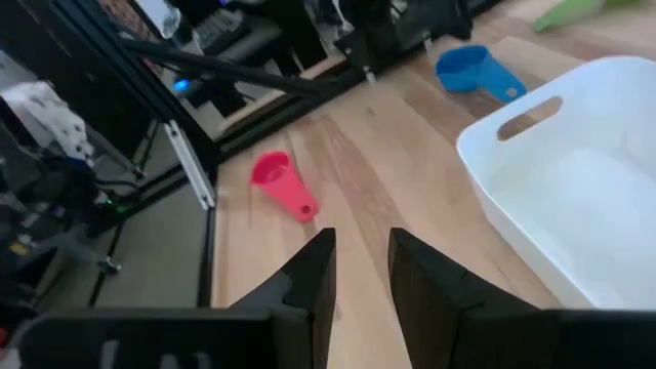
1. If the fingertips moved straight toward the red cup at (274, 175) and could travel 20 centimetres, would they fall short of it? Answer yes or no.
yes
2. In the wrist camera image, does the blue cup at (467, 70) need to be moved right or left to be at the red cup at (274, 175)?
left
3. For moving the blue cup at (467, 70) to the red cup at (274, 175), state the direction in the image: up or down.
down
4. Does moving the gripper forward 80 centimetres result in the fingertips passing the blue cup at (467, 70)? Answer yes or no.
yes
